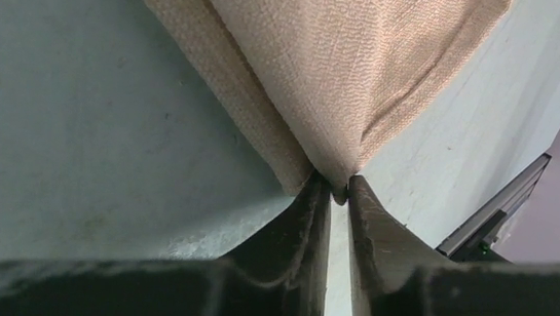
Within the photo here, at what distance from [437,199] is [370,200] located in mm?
180

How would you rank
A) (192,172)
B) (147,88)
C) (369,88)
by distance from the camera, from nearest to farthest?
(147,88) < (192,172) < (369,88)

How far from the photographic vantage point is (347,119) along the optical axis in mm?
123

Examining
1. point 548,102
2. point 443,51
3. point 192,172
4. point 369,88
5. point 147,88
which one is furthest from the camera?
point 548,102

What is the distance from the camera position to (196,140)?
0.102 metres

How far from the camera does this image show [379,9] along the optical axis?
0.380ft

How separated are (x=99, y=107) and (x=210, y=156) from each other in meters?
0.031

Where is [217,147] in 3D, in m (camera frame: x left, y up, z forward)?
(0.014, 0.003, 0.108)

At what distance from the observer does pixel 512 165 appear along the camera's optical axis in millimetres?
424

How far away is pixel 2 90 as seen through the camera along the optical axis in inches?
2.77

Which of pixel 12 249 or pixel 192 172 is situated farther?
pixel 192 172

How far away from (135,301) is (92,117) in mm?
55

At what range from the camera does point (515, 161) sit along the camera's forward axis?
0.429 metres

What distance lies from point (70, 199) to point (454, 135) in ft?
0.670

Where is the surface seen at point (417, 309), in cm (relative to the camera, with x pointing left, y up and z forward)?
(-1.2, -1.4, 3.9)

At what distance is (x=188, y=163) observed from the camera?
0.104m

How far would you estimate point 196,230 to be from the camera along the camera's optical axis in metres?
0.120

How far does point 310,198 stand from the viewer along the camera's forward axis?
0.117 metres

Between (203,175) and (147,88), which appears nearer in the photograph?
(147,88)

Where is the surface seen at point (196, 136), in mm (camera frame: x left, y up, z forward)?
(18, 5, 102)

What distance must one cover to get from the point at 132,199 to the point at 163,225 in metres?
0.013

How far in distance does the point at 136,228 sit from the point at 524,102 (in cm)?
32.1
